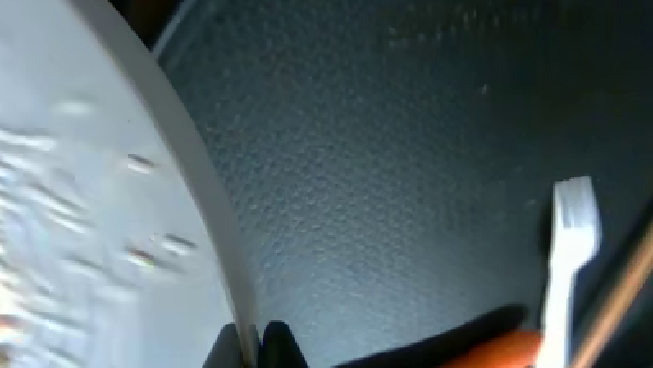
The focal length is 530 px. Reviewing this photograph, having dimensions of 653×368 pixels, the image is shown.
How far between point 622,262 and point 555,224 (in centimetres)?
6.5

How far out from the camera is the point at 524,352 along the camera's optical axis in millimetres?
323

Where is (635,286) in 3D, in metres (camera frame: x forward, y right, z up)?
(0.339, 0.180, -0.060)

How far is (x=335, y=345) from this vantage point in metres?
0.291

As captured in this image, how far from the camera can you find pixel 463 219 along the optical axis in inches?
10.97

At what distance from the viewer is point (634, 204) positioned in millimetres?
312

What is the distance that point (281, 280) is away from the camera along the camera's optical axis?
0.259 m

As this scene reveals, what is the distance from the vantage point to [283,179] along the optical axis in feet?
0.771

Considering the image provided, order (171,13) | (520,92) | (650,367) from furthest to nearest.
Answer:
(650,367) → (520,92) → (171,13)

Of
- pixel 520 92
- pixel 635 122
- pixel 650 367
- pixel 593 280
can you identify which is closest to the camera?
pixel 520 92

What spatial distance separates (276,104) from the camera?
0.218 meters

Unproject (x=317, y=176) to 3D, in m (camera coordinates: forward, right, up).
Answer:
(0.240, -0.005, 0.003)

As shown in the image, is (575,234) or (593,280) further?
(593,280)

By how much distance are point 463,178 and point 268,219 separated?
0.097 m

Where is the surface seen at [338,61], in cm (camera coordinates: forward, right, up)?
(21.9, 0.4, 5.0)

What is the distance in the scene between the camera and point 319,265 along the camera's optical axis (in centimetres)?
26.3

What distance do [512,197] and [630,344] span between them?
15.4 centimetres

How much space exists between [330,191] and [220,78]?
7.5 centimetres

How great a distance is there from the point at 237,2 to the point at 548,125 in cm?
16.3

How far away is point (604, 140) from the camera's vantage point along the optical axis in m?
0.284

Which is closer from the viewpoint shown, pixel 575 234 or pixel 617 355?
pixel 575 234

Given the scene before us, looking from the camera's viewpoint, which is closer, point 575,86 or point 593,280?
point 575,86

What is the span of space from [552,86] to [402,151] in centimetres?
7.7
